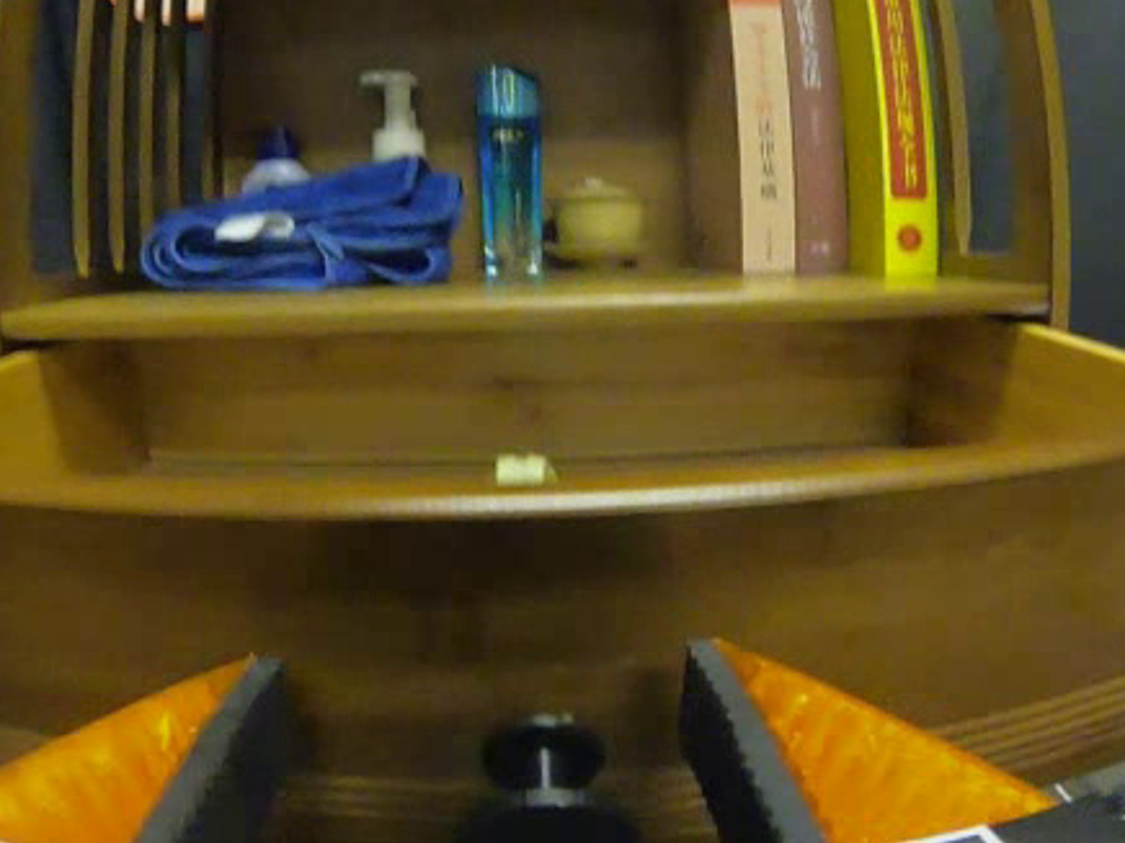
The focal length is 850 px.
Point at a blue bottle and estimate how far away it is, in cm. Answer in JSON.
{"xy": [507, 168], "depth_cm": 67.0}
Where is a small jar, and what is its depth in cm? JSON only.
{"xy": [599, 222], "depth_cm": 64.5}
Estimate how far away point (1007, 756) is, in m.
0.161
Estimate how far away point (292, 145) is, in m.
0.703
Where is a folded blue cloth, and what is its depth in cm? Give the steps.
Pixel: (310, 230)
Endpoints: (151, 232), (455, 218)
Apparent size = sqrt((455 - 151)^2 + (232 - 218)^2) = 304 px
Actual size: about 18.9 cm
Distance from the camera = focal length * actual size / apparent size = 850 * 18.9 / 304 = 52.8 cm
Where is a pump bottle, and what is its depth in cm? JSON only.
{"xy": [393, 117], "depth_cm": 68.8}
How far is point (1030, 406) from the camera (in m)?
0.350
